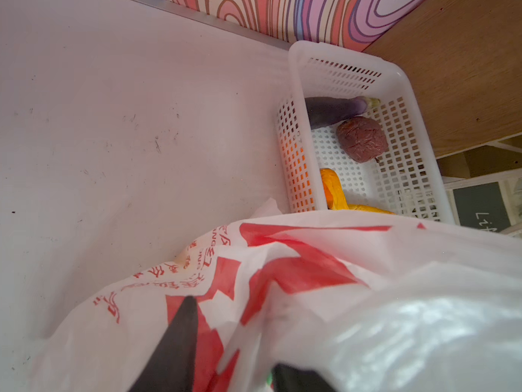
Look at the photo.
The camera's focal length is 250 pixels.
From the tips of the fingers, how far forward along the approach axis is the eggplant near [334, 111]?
14.0 in
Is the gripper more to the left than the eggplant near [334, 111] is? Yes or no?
yes
